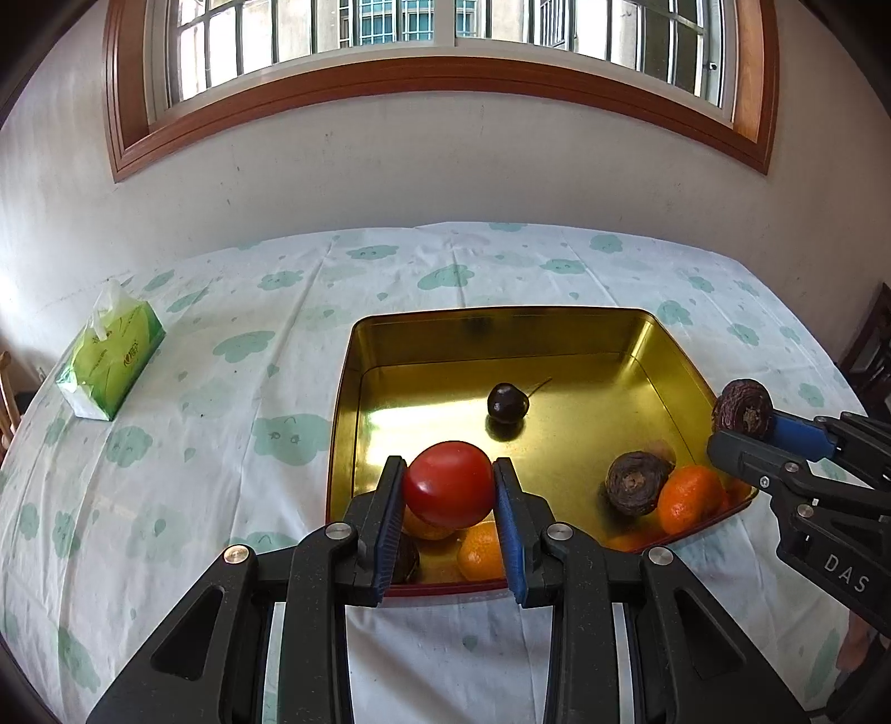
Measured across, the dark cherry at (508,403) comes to 27 mm.
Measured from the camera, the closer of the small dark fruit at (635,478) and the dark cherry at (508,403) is the small dark fruit.
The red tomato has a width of 29 mm.
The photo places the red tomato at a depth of 101 mm.
